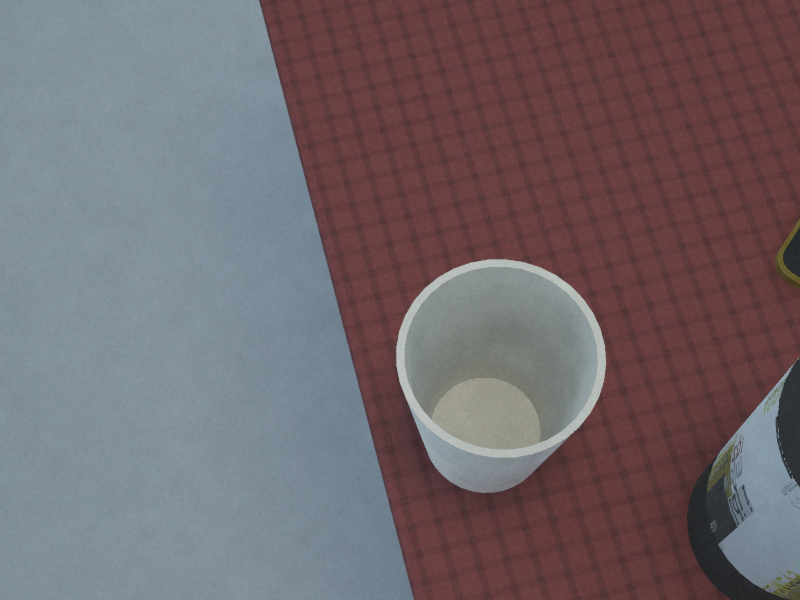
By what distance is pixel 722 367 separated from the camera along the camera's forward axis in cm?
60.3

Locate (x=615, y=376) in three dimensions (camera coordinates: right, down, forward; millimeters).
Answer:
(96, 34, 602)

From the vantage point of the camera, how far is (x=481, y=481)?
548mm

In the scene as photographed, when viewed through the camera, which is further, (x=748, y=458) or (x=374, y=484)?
(x=374, y=484)

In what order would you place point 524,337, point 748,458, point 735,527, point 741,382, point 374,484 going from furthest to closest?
point 374,484 > point 741,382 > point 524,337 > point 735,527 > point 748,458

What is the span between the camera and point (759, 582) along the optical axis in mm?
523

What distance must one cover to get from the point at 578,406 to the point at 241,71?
1.140 metres

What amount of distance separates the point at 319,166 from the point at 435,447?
0.588ft

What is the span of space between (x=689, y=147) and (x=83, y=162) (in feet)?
3.364

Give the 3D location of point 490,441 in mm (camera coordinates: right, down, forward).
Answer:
(40, 62, 587)

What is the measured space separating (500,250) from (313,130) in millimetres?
109

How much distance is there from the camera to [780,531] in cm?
46.7

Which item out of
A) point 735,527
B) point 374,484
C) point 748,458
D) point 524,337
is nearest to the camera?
point 748,458

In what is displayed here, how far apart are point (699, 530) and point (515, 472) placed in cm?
8.8

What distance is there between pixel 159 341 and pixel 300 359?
155mm

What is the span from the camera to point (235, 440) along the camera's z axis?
1.415m

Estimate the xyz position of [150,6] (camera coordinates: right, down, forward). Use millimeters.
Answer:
(-299, -352, 1611)

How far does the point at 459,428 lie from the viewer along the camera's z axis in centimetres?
58.9

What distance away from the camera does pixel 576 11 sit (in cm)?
67.2

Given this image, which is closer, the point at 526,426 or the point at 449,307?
the point at 449,307

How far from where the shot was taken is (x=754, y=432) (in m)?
0.471

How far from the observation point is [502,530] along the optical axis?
0.577 m
